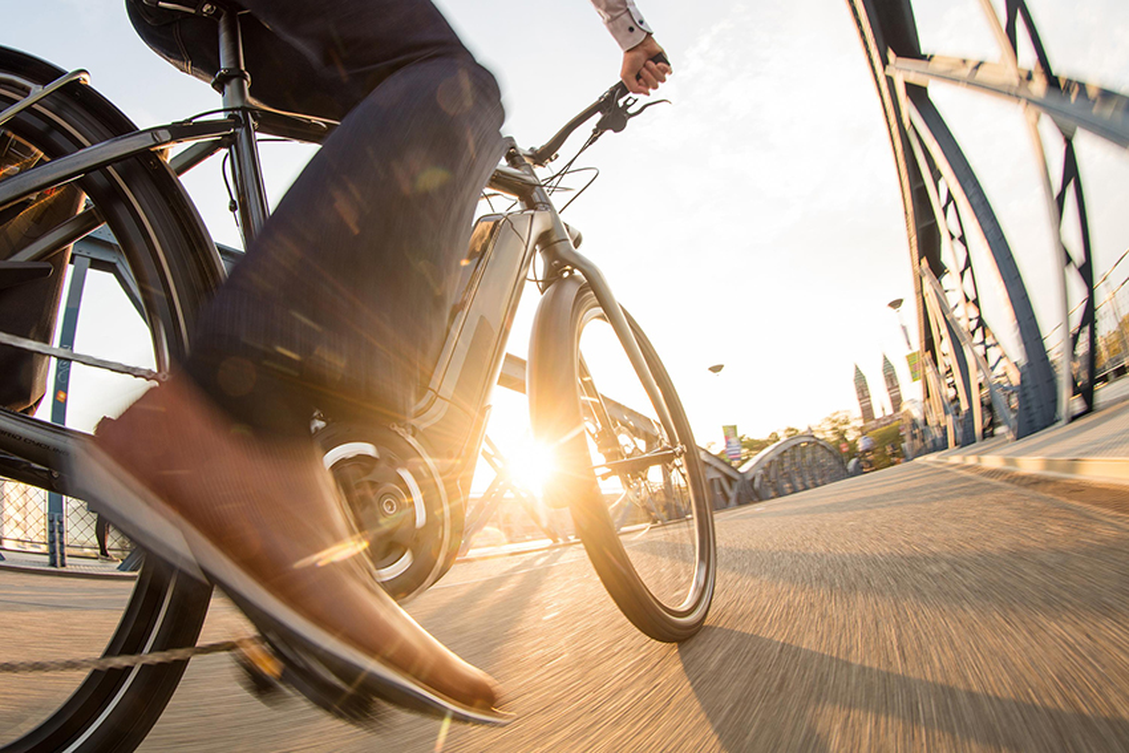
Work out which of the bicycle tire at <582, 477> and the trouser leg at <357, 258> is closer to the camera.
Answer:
trouser leg
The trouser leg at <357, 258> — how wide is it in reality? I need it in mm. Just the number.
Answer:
209
